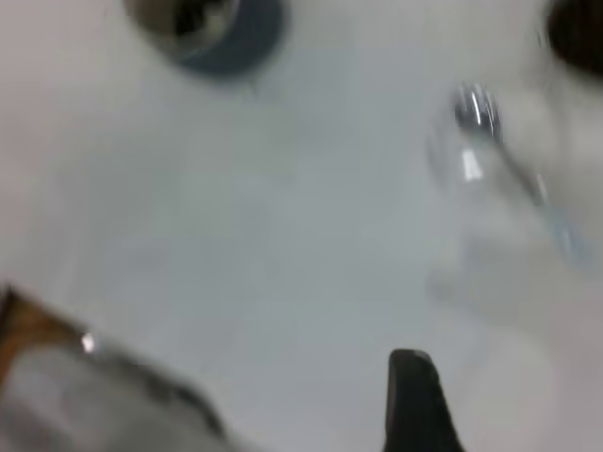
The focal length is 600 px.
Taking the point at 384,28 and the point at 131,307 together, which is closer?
the point at 384,28

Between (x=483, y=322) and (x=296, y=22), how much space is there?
248mm

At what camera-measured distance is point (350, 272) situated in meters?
0.434

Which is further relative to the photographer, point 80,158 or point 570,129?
point 80,158

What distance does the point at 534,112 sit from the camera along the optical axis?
1.299 ft

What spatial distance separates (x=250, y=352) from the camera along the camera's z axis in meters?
0.459

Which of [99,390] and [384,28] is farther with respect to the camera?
[99,390]

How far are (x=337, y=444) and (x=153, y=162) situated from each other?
25.5cm

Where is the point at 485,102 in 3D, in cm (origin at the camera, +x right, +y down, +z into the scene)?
(12.1, -8.2, 40.3)

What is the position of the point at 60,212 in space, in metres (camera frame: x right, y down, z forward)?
(-0.195, -0.011, 0.488)

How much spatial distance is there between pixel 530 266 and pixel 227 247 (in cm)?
21.3

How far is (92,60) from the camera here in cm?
47.4

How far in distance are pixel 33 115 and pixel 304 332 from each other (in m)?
0.280

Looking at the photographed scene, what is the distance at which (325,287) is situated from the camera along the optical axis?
44.0 centimetres

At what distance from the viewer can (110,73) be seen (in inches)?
18.52

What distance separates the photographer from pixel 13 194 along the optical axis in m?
0.497

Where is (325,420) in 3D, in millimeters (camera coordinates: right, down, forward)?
(18, 145, 451)

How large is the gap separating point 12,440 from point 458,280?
15.15 inches

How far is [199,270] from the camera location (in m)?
0.462

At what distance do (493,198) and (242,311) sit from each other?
19.8 cm

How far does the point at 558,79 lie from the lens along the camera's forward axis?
391 mm
